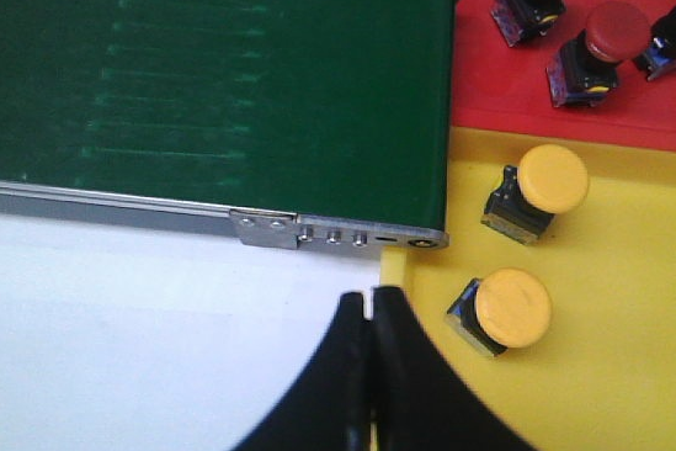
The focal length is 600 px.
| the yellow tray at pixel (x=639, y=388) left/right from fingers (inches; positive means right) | +6.1 |
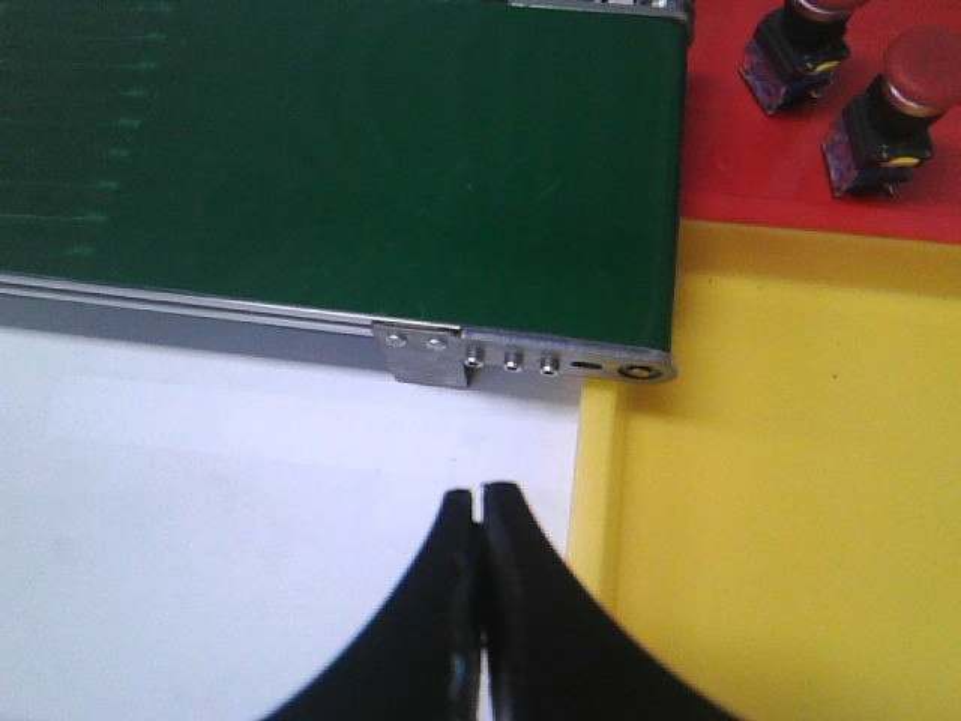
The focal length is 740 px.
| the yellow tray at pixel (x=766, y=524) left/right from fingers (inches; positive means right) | +4.6 |
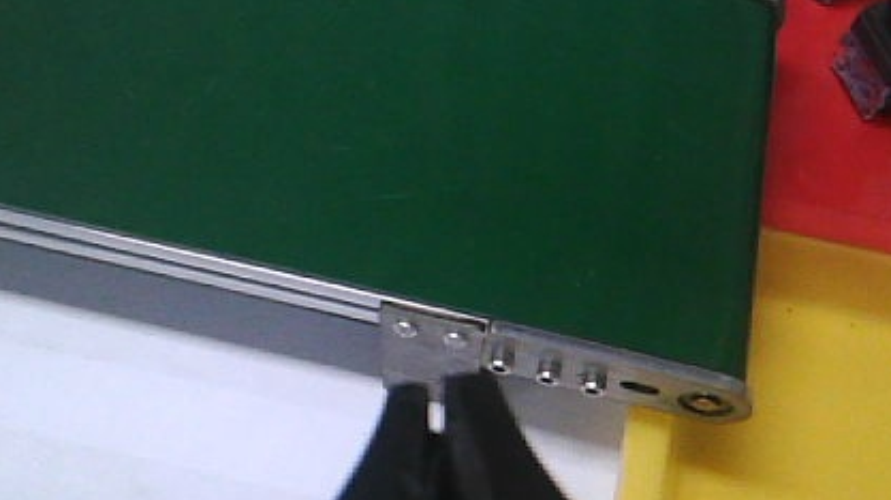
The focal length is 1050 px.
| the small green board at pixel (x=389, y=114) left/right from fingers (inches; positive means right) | -0.8 |
